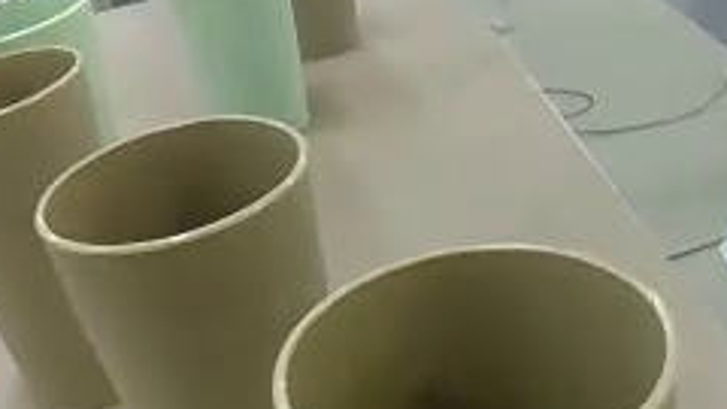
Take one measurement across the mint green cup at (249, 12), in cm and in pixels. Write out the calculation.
Real size ~ 7.6 cm
Edge pixels: (179, 22), (293, 6)
Apparent size = sqrt((293 - 179)**2 + (22 - 6)**2) = 115 px
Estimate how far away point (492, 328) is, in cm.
27.5
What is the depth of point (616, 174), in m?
2.422
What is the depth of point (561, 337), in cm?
26.8
